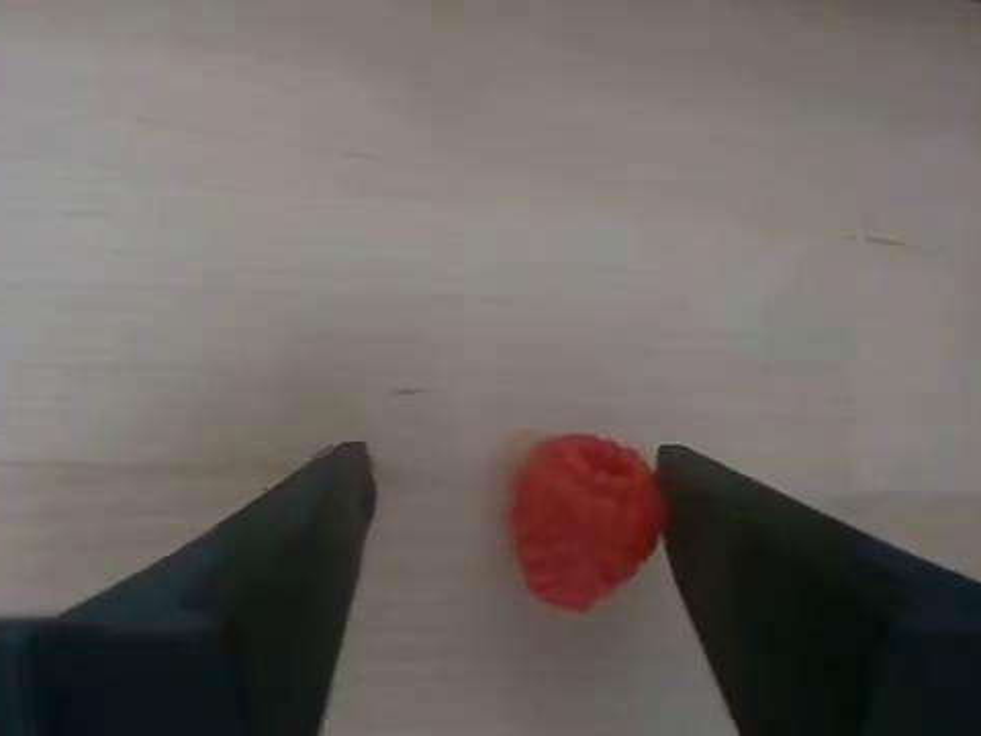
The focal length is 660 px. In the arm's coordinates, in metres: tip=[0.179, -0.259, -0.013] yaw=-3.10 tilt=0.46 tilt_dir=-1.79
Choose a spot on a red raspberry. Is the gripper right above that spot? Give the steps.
Red raspberry: at (589, 503)
Where the gripper would land: (530, 483)
Error right in the picture ~ 0.008 m
Error up in the picture ~ -0.002 m
Picture right, in the arm's axes = (cos(yaw), sin(yaw)) = (cos(-3.10), sin(-3.10)) = (-0.999, -0.042)
Picture up, in the arm's axes = (-sin(yaw), cos(yaw)) = (0.042, -0.999)
Move = error right * picture right + error up * picture up = 0.008 * (-0.999, -0.042) + (-0.002) * (0.042, -0.999) = (-0.008, 0.002) m
Goal = tip + move = (0.179, -0.259) + (-0.008, 0.002) = (0.171, -0.257) m
Distance to move = sqrt((-0.008)**2 + 0.002**2) = 0.008 m
Lined up (within 0.02 m)? 0.008 < 0.02, so yes
